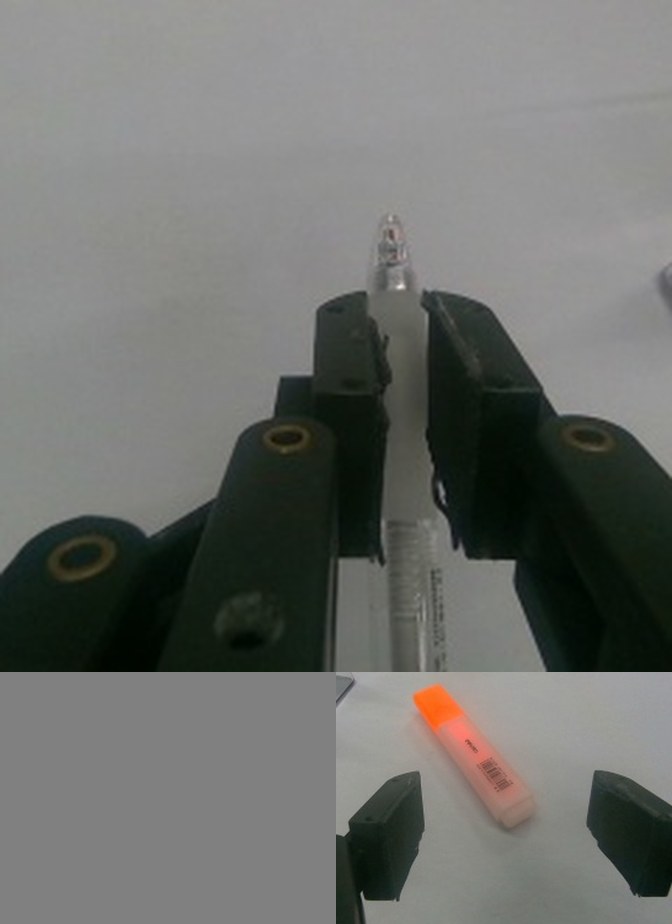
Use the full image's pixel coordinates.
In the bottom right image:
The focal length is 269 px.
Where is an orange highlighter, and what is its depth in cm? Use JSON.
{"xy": [473, 755], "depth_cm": 16.0}
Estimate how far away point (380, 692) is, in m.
0.219
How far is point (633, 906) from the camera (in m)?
0.127
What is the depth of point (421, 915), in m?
0.127
